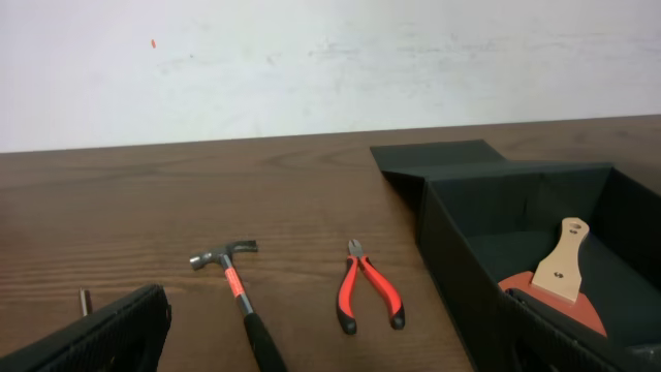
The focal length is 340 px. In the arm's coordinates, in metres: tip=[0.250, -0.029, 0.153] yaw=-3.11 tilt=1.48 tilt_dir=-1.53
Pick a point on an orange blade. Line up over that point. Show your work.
Orange blade: pixel (586, 311)
Where the gripper would land: below the picture
Offset right in the picture ≈ 0.197 m
Offset up in the picture ≈ 0.110 m
Picture right, in the arm's axes = (cos(yaw), sin(yaw)) = (cos(-3.11), sin(-3.11)) = (-1.000, -0.032)
Picture up, in the arm's axes = (-sin(yaw), cos(yaw)) = (0.032, -1.000)
Move = offset right × picture right + offset up × picture up = 0.197 × (-1.000, -0.032) + 0.110 × (0.032, -1.000) = (-0.193, -0.116) m
Target = tip + move = (0.250, -0.029) + (-0.193, -0.116) = (0.057, -0.145) m
Length of the move = √((-0.193)² + (-0.116)²) = 0.225 m
Lined up before the move (within 0.02 m)? 0.225 ≥ 0.02, so no
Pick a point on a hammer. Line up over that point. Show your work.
Hammer: pixel (243, 300)
Where the gripper would land: below the picture
Offset right in the picture ≈ -0.082 m
Offset up in the picture ≈ 0.134 m
Picture right, in the arm's axes = (cos(yaw), sin(yaw)) = (cos(-3.11), sin(-3.11)) = (-1.000, -0.032)
Picture up, in the arm's axes = (-sin(yaw), cos(yaw)) = (0.032, -1.000)
Move = offset right × picture right + offset up × picture up = -0.082 × (-1.000, -0.032) + 0.134 × (0.032, -1.000) = (0.086, -0.131) m
Target = tip + move = (0.250, -0.029) + (0.086, -0.131) = (0.336, -0.160) m
Length of the move = √(0.086² + (-0.131)²) = 0.157 m
Lined up before the move (within 0.02 m)? 0.157 ≥ 0.02, so no
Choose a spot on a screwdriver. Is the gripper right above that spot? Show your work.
Screwdriver: pixel (85, 300)
Where the gripper would land: below the picture
Offset right in the picture ≈ -0.231 m
Offset up in the picture ≈ 0.140 m
Picture right, in the arm's axes = (cos(yaw), sin(yaw)) = (cos(-3.11), sin(-3.11)) = (-1.000, -0.032)
Picture up, in the arm's axes = (-sin(yaw), cos(yaw)) = (0.032, -1.000)
Move = offset right × picture right + offset up × picture up = -0.231 × (-1.000, -0.032) + 0.140 × (0.032, -1.000) = (0.235, -0.133) m
Target = tip + move = (0.250, -0.029) + (0.235, -0.133) = (0.485, -0.162) m
Length of the move = √(0.235² + (-0.133)²) = 0.270 m
Lined up (within 0.02 m)? 0.270 ≥ 0.02, so no
